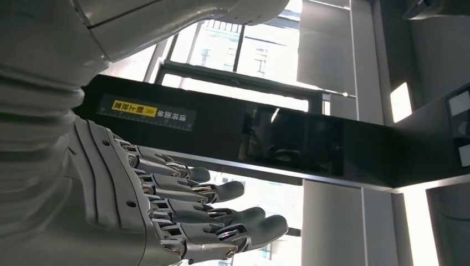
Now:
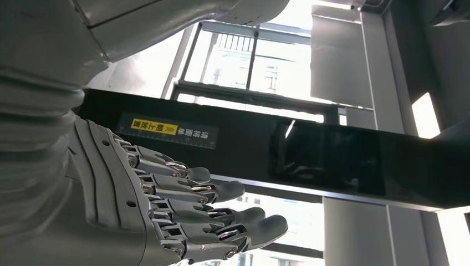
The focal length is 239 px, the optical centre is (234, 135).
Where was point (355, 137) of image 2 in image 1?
[322, 124]
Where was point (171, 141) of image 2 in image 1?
[150, 122]
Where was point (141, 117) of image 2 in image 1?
[122, 99]
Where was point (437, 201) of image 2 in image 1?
[387, 182]
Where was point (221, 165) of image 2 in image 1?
[197, 146]
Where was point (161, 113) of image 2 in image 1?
[143, 96]
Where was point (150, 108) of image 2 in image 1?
[132, 91]
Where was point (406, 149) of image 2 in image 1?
[366, 136]
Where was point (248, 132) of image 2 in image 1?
[223, 116]
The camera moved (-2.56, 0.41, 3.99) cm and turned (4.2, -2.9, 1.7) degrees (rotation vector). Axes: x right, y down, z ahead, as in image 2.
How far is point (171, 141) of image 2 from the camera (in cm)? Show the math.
Match in image 1: (150, 122)
Lens distortion: small
Corrected for the turn = (150, 122) rotated by (-4.2, 2.9, -1.7) degrees = (163, 142)
Shift in x = 163 - 171 = -8 px, too small to triangulate
Depth by eye: about 46.9 cm
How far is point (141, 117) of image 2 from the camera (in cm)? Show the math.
Match in image 1: (122, 99)
Lens distortion: small
Corrected for the turn = (122, 99) rotated by (-4.2, 2.9, -1.7) degrees = (136, 120)
Shift in x = 136 - 141 = -5 px, too small to triangulate
Depth by eye: about 48.1 cm
